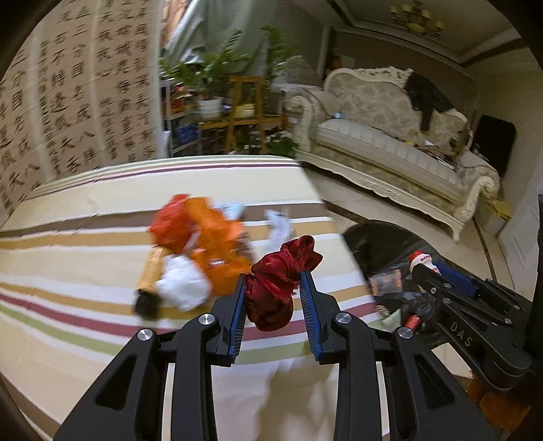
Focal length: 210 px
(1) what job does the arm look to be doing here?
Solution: It looks like it's clearing crumpled items off the table, maybe into the dark container.
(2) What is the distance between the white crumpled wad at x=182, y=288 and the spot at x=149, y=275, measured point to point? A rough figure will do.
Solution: approx. 4 cm
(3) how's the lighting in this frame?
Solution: bright, with glare on the table
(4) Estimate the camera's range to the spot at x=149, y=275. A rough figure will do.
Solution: approx. 15 cm
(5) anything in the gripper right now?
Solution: a crumpled dark red item
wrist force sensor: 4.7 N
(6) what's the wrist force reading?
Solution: The wrist force sensor reads 4.7 N.
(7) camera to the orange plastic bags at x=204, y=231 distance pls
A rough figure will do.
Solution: approx. 16 cm
